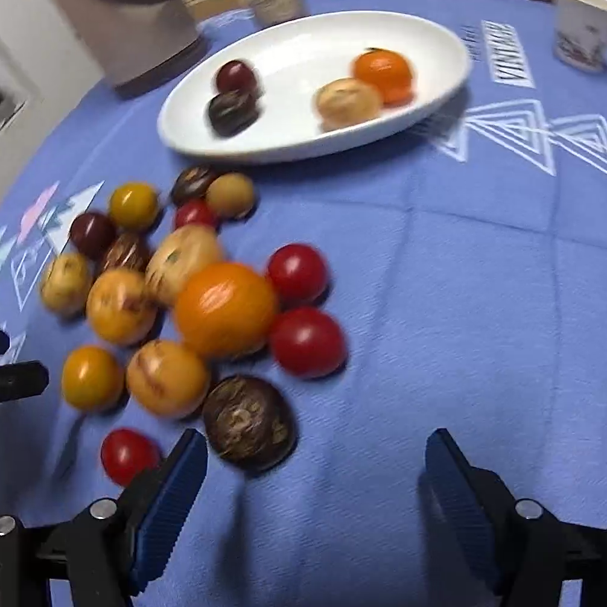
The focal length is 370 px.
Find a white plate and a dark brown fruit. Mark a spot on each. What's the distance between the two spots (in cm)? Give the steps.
White plate: pixel (321, 46), depth ≈ 28.7 cm
Dark brown fruit: pixel (248, 420), depth ≈ 14.7 cm
Offset in the image plane ≈ 33.1 cm
Depth offset = 28.7 − 14.7 = 14.0 cm
Straight-line distance = √(offset in the image plane² + depth offset²) = √(33.1² + 14.0²) = 35.9 cm
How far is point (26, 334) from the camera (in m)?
0.24
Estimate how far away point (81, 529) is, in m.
0.07
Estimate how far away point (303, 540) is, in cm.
14.3
